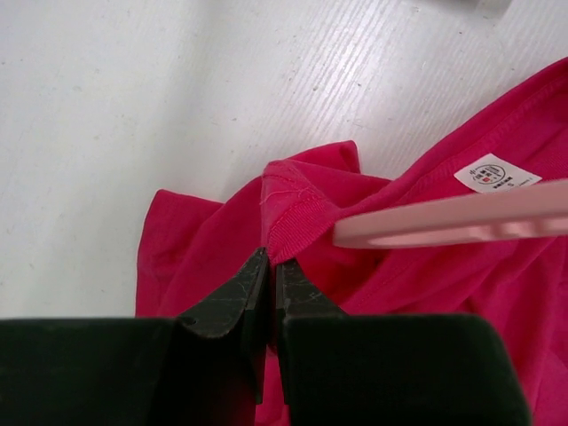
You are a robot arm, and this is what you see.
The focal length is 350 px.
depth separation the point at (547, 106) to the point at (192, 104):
5.1 centimetres
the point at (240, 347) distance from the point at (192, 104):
20.7 centimetres
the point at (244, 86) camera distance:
23.0 centimetres
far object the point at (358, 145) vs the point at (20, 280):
the point at (20, 280)
